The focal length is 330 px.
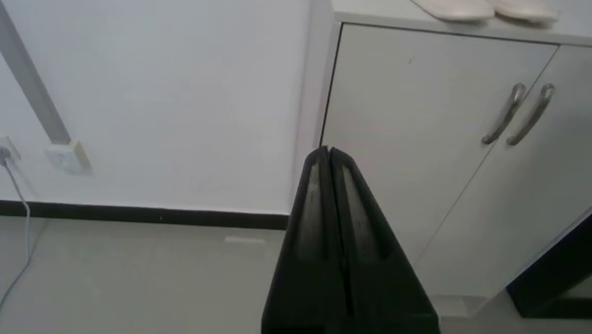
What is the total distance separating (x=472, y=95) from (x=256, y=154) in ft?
1.565

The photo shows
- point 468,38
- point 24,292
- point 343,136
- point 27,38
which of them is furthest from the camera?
point 24,292

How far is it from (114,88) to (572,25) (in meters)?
0.695

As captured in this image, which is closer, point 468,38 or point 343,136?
point 468,38

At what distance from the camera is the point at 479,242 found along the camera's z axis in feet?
1.854

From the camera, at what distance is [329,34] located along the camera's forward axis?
0.311 m

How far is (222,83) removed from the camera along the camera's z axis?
2.035ft

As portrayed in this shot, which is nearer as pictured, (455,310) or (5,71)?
(5,71)

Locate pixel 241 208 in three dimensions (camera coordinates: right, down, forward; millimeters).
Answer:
(-144, 110, 869)

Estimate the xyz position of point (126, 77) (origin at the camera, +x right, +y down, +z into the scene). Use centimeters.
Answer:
(-31.4, -16.5, 60.9)

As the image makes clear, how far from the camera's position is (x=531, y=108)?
375mm

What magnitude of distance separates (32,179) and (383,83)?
0.844 metres

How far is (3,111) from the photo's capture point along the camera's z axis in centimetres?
65.1

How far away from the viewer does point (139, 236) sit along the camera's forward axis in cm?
85.8

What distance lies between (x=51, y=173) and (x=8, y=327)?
1.107ft

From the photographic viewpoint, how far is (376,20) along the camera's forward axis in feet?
0.989

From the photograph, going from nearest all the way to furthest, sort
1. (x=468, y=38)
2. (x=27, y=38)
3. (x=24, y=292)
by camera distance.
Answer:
(x=468, y=38) → (x=27, y=38) → (x=24, y=292)

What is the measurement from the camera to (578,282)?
679mm

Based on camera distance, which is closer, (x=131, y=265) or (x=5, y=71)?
(x=5, y=71)

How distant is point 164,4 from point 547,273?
0.973 metres

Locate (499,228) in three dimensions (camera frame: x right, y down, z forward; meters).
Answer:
(0.341, 0.104, 0.539)

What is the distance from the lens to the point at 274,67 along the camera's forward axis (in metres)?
0.601

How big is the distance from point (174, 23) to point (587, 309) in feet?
3.740
